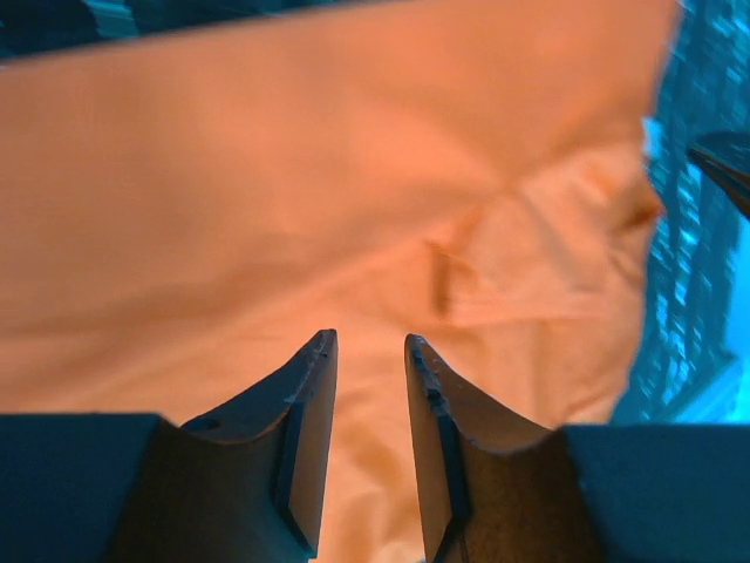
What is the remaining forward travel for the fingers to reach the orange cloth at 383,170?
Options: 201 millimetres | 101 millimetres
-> 101 millimetres
